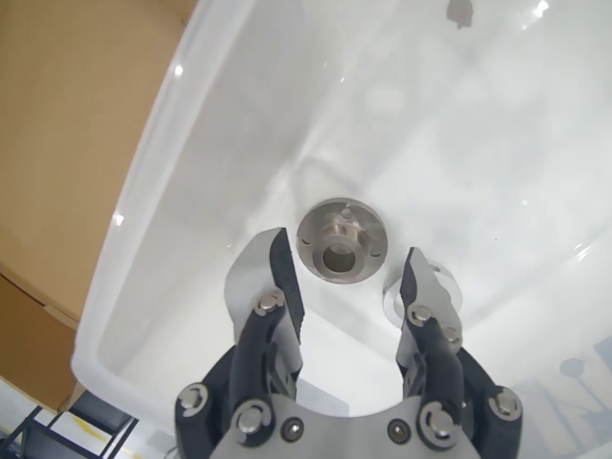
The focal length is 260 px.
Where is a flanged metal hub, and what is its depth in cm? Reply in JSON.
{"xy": [340, 243], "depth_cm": 15.2}
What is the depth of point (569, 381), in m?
0.170
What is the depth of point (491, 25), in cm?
10.4
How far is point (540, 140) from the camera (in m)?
0.124
